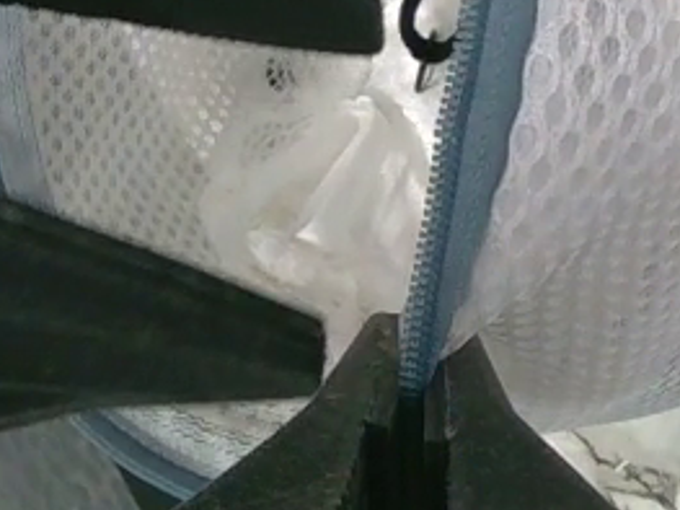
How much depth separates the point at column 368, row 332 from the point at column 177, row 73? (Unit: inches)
Approximately 3.3 inches.
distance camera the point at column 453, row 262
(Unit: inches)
Approximately 4.5 inches.
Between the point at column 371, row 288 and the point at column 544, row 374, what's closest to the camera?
The point at column 544, row 374.
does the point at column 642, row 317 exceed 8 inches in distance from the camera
No.
